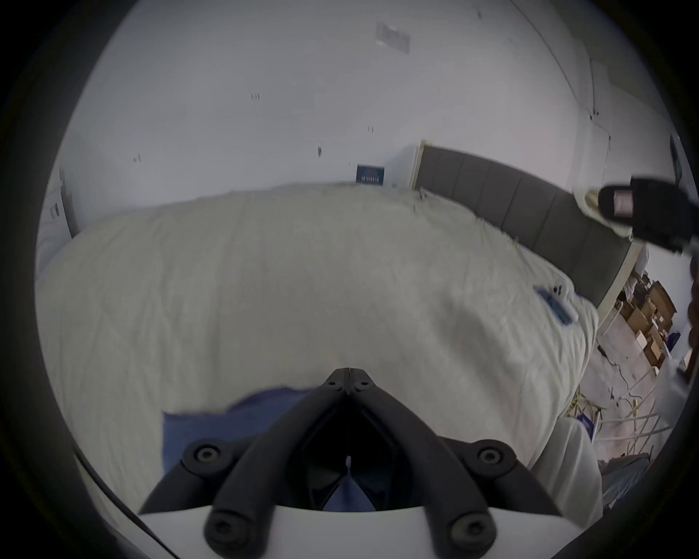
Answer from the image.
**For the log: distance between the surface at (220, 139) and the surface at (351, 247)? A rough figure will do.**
About 88 cm.

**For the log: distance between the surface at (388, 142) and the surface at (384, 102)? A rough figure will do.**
About 25 cm.

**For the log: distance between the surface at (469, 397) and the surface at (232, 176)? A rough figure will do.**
About 117 cm.

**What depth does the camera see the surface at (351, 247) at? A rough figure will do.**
Depth: 46 cm.

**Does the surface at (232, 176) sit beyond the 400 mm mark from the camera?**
yes

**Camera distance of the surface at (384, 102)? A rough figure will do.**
It's roughly 85 cm from the lens.

